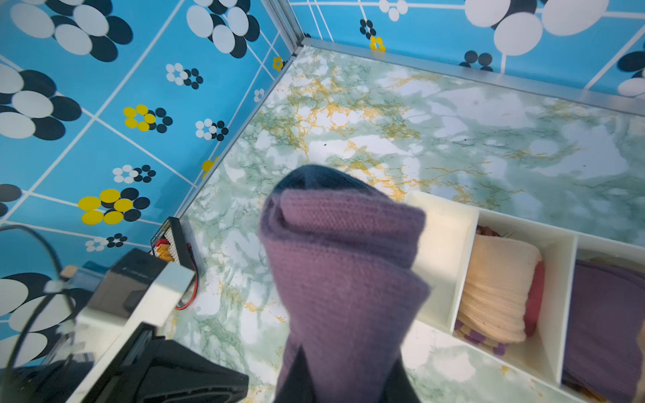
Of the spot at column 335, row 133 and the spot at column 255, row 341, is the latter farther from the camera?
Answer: No.
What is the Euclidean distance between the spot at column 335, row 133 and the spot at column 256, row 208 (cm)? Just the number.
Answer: 19.4
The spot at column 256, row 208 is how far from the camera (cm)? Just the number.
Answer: 41.5
